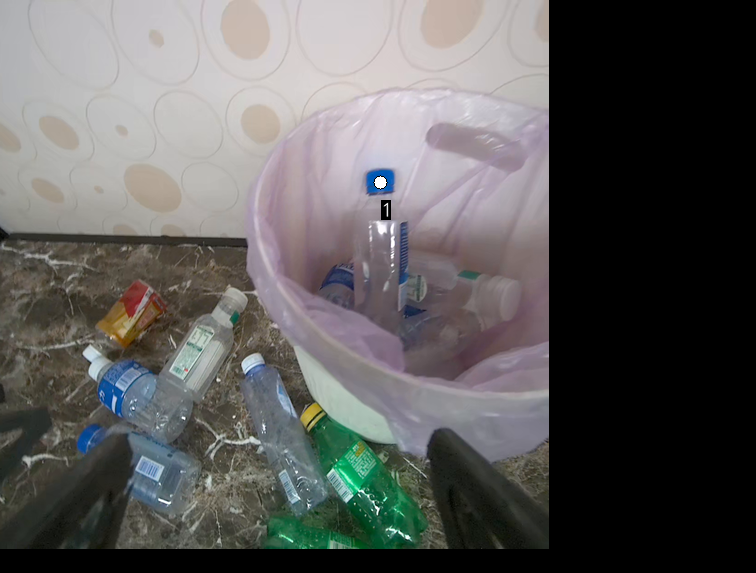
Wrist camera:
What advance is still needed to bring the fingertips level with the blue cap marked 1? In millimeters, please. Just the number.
271
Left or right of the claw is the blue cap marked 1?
right
